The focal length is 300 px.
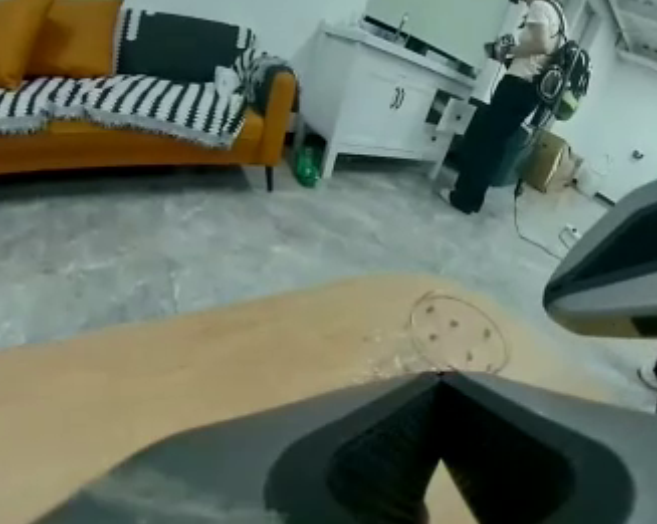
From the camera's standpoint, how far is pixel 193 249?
1.017 m

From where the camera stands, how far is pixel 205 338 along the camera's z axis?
0.935 ft

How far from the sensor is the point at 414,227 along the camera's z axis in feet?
4.675

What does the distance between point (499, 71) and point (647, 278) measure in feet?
10.164

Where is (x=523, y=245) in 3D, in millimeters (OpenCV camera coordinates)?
(1130, -72, 1546)

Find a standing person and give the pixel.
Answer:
(513, 89)

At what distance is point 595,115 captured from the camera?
3.170 m

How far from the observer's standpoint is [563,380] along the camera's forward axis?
0.311 meters

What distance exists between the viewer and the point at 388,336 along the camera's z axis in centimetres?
32.2

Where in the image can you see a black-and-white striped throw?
[83, 111]

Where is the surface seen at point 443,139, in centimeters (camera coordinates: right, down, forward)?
(74.1, -83.0, 184.2)

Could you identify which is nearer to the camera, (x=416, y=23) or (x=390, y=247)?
(x=390, y=247)

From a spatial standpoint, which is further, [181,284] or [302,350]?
[181,284]

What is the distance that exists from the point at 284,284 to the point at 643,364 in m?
1.562

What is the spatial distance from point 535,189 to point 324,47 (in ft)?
8.767

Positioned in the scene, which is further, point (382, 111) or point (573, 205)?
point (573, 205)

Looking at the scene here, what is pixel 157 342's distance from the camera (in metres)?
0.269

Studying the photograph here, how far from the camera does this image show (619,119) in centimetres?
285.9

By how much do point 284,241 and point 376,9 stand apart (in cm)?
169.3
